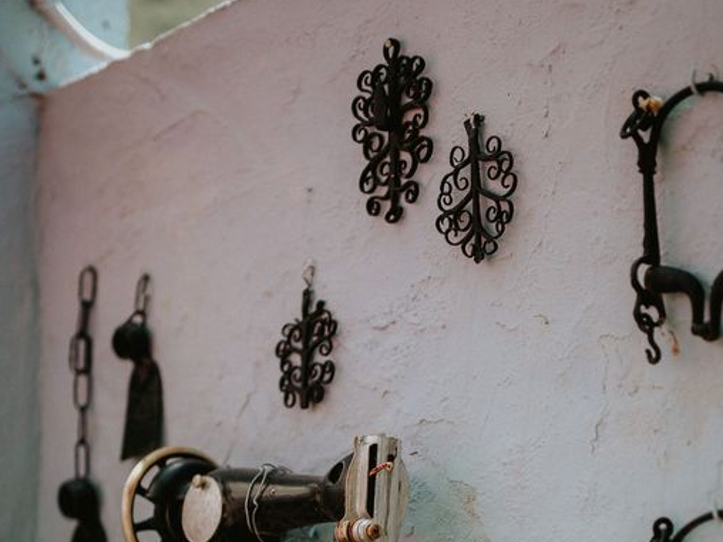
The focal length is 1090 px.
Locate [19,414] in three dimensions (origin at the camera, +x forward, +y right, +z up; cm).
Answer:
(337, -105, -44)

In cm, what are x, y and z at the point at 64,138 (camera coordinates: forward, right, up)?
(339, -92, 41)

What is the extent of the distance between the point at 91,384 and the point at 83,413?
0.09m

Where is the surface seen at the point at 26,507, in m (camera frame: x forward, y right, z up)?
(3.36, -1.02, -0.72)

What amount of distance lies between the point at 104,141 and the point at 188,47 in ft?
1.54

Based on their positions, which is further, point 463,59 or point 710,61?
point 463,59

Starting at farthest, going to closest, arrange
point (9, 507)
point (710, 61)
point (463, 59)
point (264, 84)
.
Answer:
point (9, 507)
point (264, 84)
point (463, 59)
point (710, 61)

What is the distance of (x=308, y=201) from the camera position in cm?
251

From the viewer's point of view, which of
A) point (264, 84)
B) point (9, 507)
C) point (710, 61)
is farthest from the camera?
point (9, 507)

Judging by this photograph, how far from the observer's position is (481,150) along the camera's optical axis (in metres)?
2.11

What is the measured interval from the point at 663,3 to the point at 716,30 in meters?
0.12

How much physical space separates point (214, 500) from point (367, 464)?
1.55 feet

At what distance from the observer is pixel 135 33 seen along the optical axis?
41.8ft

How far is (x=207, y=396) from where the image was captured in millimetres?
2770

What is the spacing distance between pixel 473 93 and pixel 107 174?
4.73 ft

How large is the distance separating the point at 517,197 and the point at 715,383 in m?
0.53

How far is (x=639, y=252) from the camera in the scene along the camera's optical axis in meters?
1.83

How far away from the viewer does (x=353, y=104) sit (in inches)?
92.4

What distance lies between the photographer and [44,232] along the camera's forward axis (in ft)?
11.3

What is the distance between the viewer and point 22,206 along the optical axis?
3.44 meters

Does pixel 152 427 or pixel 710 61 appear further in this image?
pixel 152 427

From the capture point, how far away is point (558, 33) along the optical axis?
1.99 meters

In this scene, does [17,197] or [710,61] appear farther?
[17,197]
